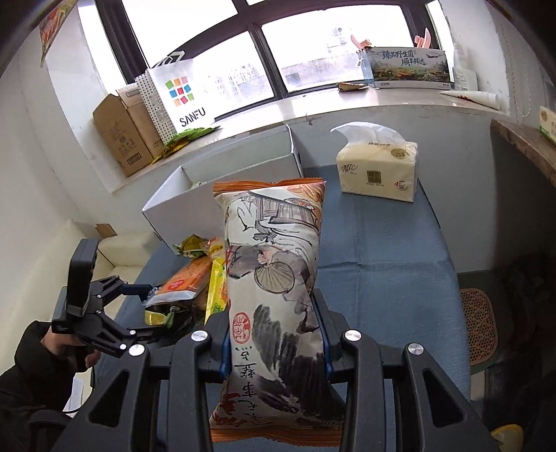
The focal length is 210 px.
point (373,228) to point (160,197) straight line (cm) = 40.5
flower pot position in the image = Flower pot not found
open white cardboard box (x, y) = (194,211)
point-to-point distance the tall ink-painting-print snack bag seen at (273,278)–point (176,102) (cm) = 99.2
point (265,136) depth (from camera) (cm) = 44.1
